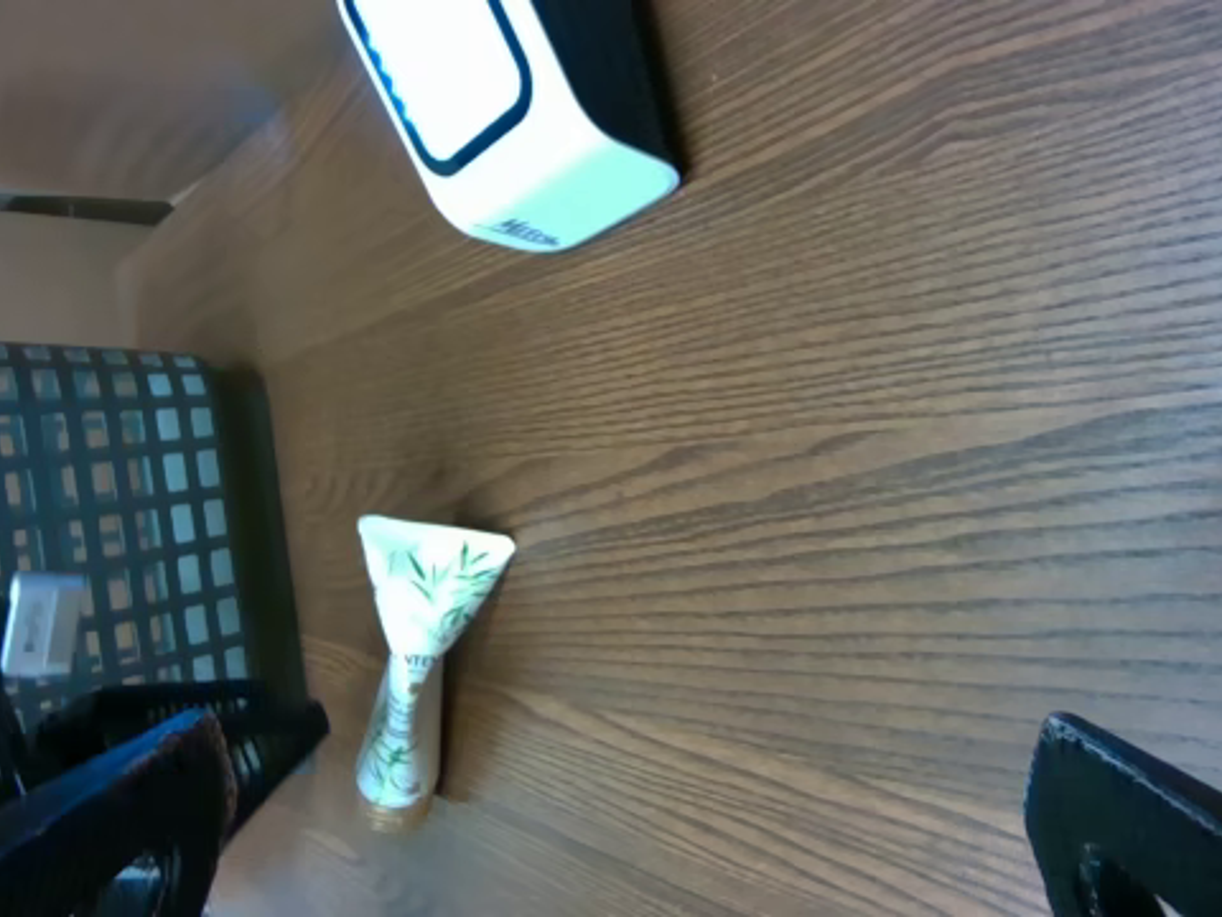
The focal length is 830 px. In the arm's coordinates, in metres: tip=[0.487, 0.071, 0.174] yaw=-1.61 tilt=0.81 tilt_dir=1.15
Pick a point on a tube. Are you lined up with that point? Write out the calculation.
Tube: pixel (436, 564)
Where the gripper would land if lowered vertically: (1095, 515)
Offset right in the picture ≈ -0.281 m
Offset up in the picture ≈ -0.066 m
Picture right, in the arm's axes = (cos(yaw), sin(yaw)) = (cos(-1.61), sin(-1.61)) = (-0.039, -0.999)
Picture up, in the arm's axes = (-sin(yaw), cos(yaw)) = (0.999, -0.039)
Move = offset right * picture right + offset up * picture up = -0.281 * (-0.039, -0.999) + (-0.066) * (0.999, -0.039) = (-0.055, 0.283) m
Goal = tip + move = (0.487, 0.071) + (-0.055, 0.283) = (0.432, 0.354) m
Distance to move = sqrt((-0.055)^2 + 0.283^2) = 0.288 m
Lined up (within 0.02 m)? 0.288 >= 0.02, so no
